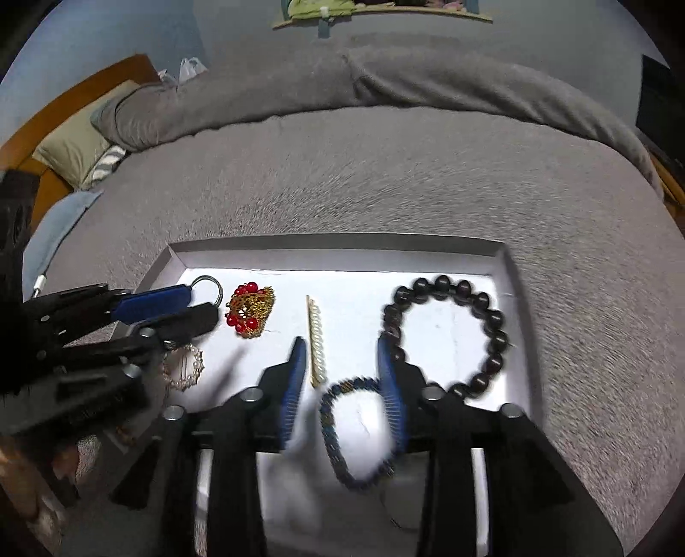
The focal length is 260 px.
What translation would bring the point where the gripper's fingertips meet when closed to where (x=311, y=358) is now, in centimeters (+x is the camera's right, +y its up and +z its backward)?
(-1.9, -1.3, -3.4)

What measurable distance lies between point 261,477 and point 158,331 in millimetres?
102

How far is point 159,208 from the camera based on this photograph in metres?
0.350

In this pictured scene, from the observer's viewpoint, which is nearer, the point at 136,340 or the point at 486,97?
the point at 136,340

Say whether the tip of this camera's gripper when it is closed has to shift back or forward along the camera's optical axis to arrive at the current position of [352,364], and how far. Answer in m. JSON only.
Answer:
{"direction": "forward", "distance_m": 0.026}

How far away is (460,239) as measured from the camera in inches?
6.22

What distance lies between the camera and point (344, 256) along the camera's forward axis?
18.9cm

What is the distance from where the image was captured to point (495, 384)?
128 mm

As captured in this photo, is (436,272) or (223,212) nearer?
(436,272)

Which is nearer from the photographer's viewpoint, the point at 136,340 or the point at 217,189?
the point at 136,340

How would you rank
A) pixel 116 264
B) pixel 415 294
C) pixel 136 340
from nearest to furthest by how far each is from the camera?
1. pixel 136 340
2. pixel 415 294
3. pixel 116 264

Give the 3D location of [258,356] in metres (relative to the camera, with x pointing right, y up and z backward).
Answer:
(-0.055, -0.052, -0.170)

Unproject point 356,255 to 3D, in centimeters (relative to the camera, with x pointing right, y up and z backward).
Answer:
(1.2, 1.8, -18.6)

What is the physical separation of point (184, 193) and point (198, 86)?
0.783 m

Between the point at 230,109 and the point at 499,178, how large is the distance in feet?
2.020

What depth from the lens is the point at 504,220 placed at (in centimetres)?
20.6

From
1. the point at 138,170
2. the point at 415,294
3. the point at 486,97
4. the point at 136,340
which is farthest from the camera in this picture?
the point at 138,170

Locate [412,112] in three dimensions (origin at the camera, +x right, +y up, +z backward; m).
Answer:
(0.132, 0.302, -0.392)

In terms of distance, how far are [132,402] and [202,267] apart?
182 millimetres

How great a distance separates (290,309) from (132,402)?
0.131m

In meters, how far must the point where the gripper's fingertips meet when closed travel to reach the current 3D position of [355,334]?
0.039

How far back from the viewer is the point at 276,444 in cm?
6.4

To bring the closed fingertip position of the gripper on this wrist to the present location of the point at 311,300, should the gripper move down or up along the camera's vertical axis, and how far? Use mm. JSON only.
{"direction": "up", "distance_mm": 22}

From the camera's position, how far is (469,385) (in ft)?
0.411

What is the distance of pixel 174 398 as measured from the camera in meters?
0.157

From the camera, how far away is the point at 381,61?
0.392 m

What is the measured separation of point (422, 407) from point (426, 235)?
11.7 centimetres
